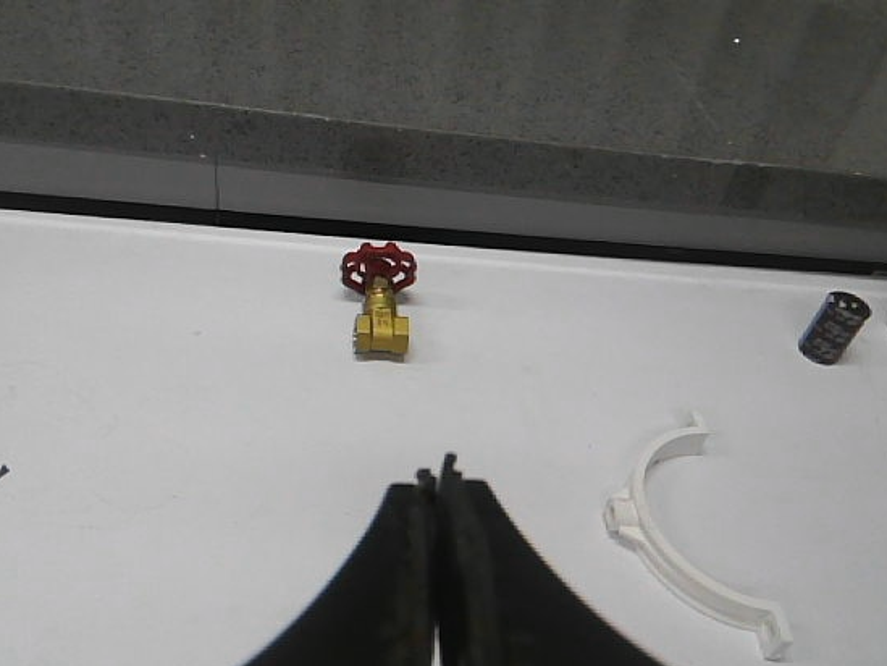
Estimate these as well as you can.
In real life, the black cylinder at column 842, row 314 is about 5.3 cm long.
